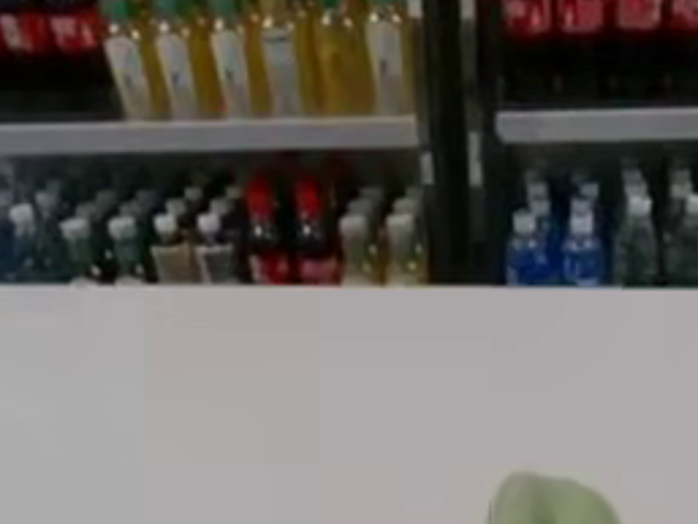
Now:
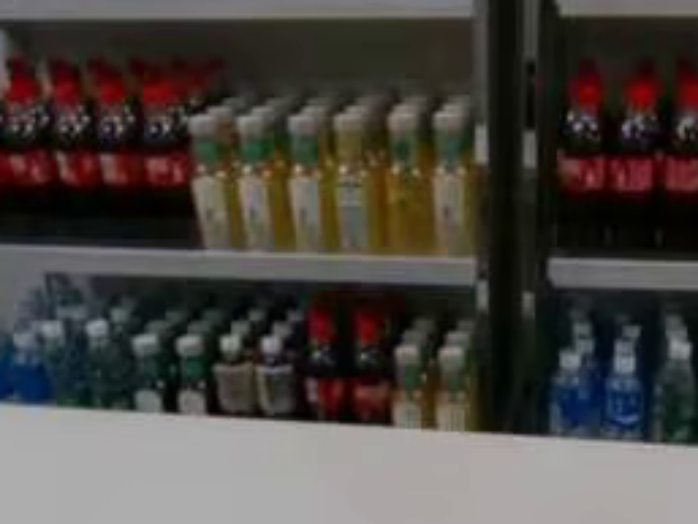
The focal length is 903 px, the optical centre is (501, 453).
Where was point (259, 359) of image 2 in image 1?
[197, 239]
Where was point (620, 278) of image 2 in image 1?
[573, 130]
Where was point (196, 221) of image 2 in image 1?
[115, 89]
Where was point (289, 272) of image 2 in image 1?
[221, 142]
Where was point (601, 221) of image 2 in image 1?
[550, 68]
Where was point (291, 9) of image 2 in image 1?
out of view
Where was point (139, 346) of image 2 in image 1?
[69, 230]
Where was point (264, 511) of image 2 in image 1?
[171, 381]
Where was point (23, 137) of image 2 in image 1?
out of view
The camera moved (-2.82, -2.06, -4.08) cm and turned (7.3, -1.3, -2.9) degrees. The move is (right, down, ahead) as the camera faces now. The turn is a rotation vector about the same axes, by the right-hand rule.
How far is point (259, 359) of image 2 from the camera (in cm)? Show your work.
In image 1: (197, 239)
Lens distortion: small
Without the rotation = (197, 239) rotated by (-7.3, 1.3, 2.9) degrees = (234, 345)
Parallax in x = 234 - 259 = -25 px
Pixels from centre = 234 - 501 = -267 px
Depth = (focal length * move right - pixels from centre * move ahead) / parallax = (903 * (-2.82) - (-267) * (-4.08)) / (-25) = (-2546.46 - 1089.36) / (-25) = -3635.82 / (-25) = 145.4 cm
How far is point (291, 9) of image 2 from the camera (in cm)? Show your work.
In image 1: out of view, so can't triangulate
Depth ≈ 120.3 cm
